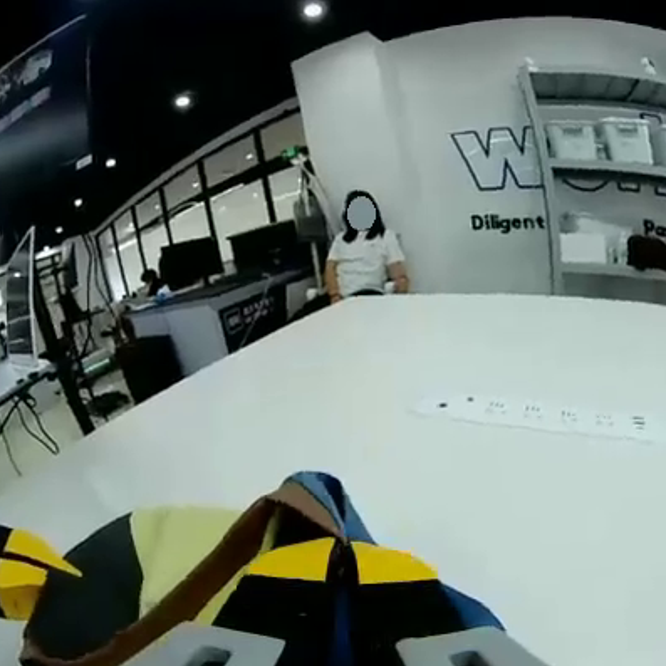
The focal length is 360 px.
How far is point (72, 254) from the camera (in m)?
2.154
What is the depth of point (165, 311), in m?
2.250
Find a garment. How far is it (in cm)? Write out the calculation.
Pixel: (364, 260)
Endpoints: (337, 266), (404, 256)
Size in the image = √((404 − 337)² + (266 − 256)²) = 68 px
Real size ≈ 41.5 cm
Distance = focal length × real size ÷ size in the image = 360 × 41.5 ÷ 68 = 219.7 cm
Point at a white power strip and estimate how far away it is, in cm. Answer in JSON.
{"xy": [495, 411], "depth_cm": 34.9}
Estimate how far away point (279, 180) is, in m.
3.208
